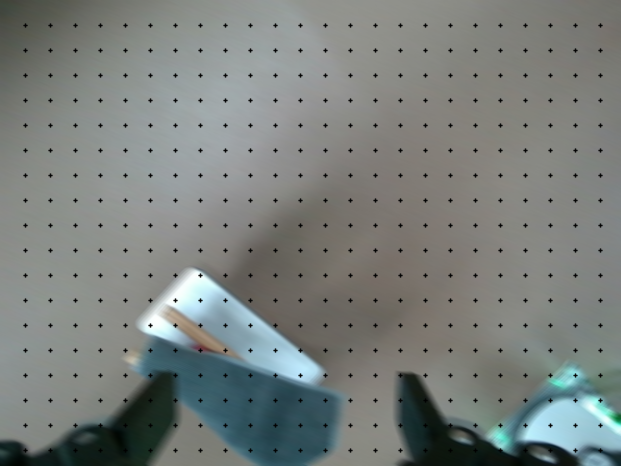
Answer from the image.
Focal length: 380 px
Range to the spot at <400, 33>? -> 47.0 cm
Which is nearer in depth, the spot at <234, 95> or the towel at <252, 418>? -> the towel at <252, 418>
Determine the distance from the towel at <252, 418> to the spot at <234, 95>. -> 35.0 cm
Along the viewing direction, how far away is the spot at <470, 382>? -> 60.3 cm
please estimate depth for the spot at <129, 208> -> 45.0 cm
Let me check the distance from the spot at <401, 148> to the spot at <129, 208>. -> 35.3 cm
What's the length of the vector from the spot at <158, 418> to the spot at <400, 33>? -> 49.4 cm
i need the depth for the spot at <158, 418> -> 13.3 cm
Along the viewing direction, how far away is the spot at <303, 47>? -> 45.0 cm
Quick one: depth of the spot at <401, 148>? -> 50.0 cm
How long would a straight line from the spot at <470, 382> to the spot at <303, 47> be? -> 55.6 cm
